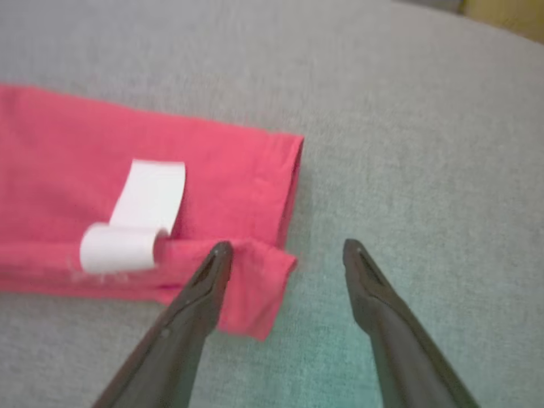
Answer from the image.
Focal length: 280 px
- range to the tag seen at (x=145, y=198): 12.9 centimetres
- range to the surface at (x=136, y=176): 13.5 centimetres
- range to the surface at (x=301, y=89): 18.0 centimetres
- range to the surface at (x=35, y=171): 13.3 centimetres
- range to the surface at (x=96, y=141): 14.2 centimetres
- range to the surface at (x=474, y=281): 13.8 centimetres
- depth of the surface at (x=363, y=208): 14.9 centimetres
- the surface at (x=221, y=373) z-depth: 11.8 centimetres
